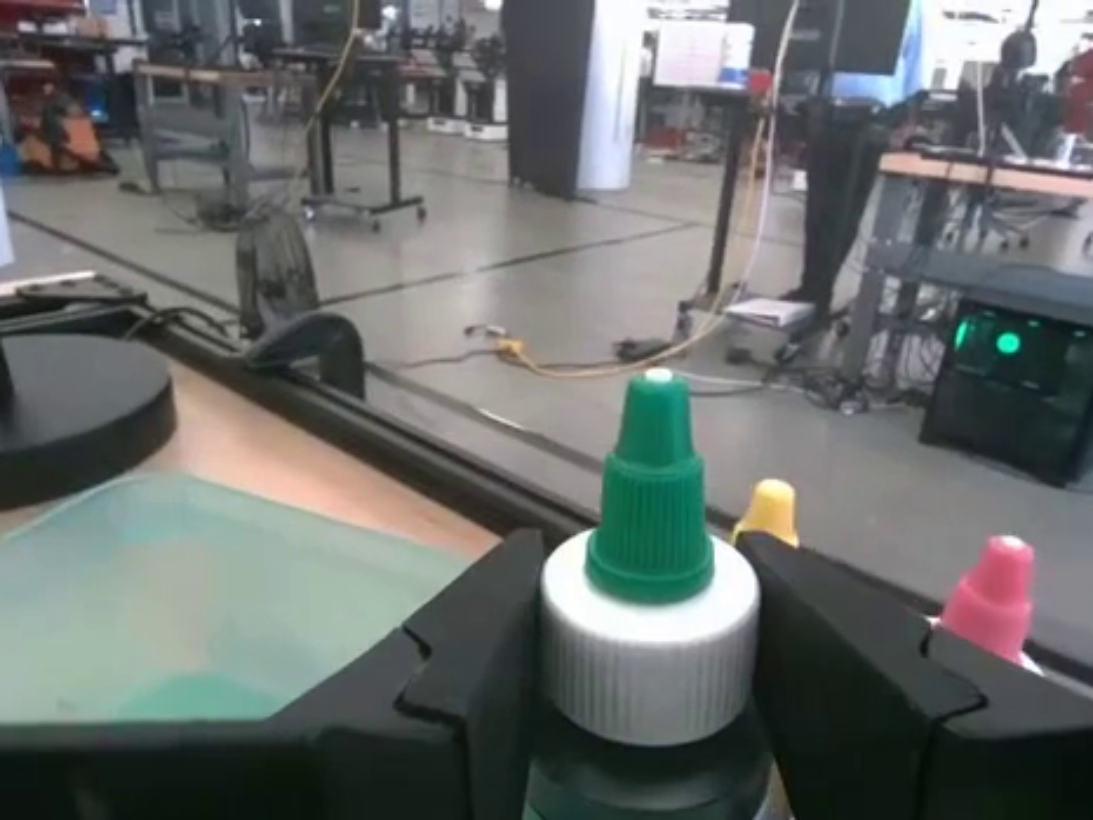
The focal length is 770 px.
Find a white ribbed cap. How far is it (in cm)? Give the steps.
Pixel: (645, 661)
Edges: (543, 635), (756, 646)
Size in pixels = sqrt((756 - 543)^2 + (646 - 635)^2) = 213 px
True size: about 2.5 cm
Distance = focal length * true size / size in pixels = 770 * 2.5 / 213 = 9.0 cm
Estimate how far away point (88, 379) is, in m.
0.38
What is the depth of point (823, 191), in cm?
284.7
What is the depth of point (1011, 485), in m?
2.22
